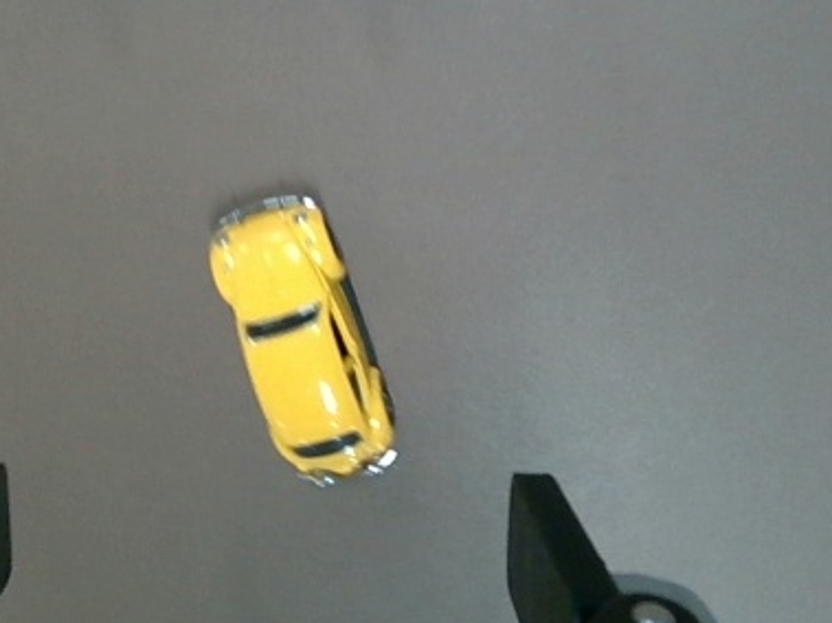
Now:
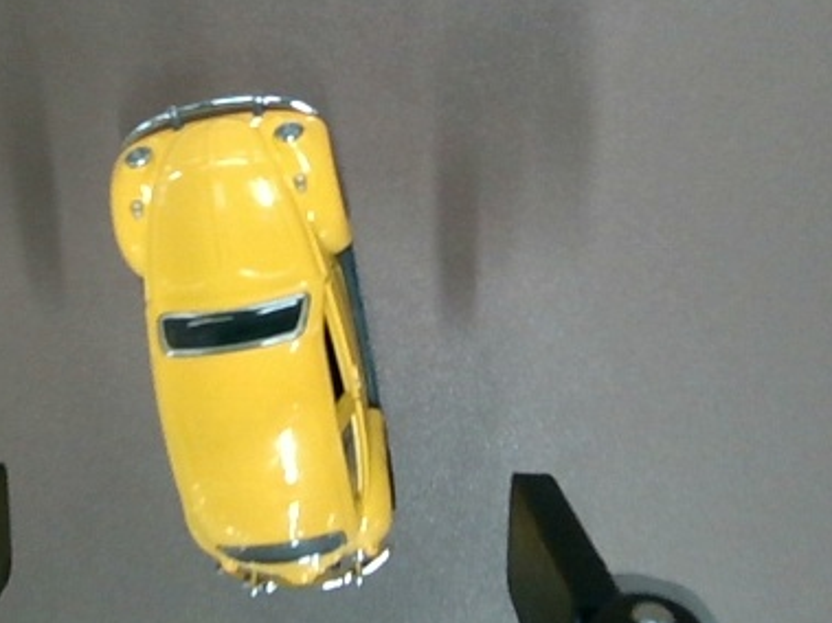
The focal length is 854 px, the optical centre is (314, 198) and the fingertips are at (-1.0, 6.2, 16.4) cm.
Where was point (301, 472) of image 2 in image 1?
[333, 402]
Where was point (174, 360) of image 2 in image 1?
[254, 346]
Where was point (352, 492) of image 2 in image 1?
[361, 411]
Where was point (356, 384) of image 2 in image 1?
[356, 350]
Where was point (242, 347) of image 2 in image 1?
[289, 334]
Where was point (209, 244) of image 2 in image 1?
[266, 283]
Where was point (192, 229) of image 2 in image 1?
[256, 276]
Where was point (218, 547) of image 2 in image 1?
[291, 448]
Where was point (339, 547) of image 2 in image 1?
[359, 442]
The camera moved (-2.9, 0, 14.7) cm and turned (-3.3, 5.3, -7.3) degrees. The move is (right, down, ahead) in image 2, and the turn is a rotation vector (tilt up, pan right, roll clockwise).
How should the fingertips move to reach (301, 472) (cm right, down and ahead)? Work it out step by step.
Same point in image 1: (333, 402)
Lens distortion: small
Corrected for the turn = (333, 402) rotated by (3.3, -5.3, 7.3) degrees = (232, 347)
Shift in y = 347 - 472 = -125 px
Pixels from centre = 347 - 198 = 149 px
Depth = (focal length * move down - pixels from centre * move ahead) / shift = (854 * 0 - 149 * 14.7) / (-125) = (0 - 2190.3) / (-125) = -2190.3 / (-125) = 17.5 cm
Right of the camera = (x - centre x) * depth / focal length = (301 - 314) * 17.5 / 854 = -0.3 cm
Down from the camera = (y - centre y) * depth / focal length = (472 - 198) * 17.5 / 854 = 5.6 cm
From the fingertips = (right, down, depth) - fingertips = (-0.3, 5.6, 17.5) - (-1.0, 6.2, 16.4) = (0.7, -0.6, 1.1) cm
If I closed now, would that point be between the fingertips? maybe
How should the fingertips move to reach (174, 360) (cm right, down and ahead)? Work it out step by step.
Same point in image 1: (254, 346)
Lens distortion: small
Corrected for the turn = (254, 346) rotated by (3.3, -5.3, 7.3) degrees = (160, 283)
Shift in y = 283 - 360 = -77 px
Pixels from centre = 283 - 198 = 85 px
Depth = (focal length * move down - pixels from centre * move ahead) / shift = (854 * 0 - 85 * 14.7) / (-77) = (0 - 1249.5) / (-77) = -1249.5 / (-77) = 16.2 cm
Right of the camera = (x - centre x) * depth / focal length = (174 - 314) * 16.2 / 854 = -2.7 cm
Down from the camera = (y - centre y) * depth / focal length = (360 - 198) * 16.2 / 854 = 3.1 cm
From the fingertips = (right, down, depth) - fingertips = (-2.7, 3.1, 16.2) - (-1.0, 6.2, 16.4) = (-1.7, -3.1, -0.2) cm
If I closed now, would that point be between the fingertips? no
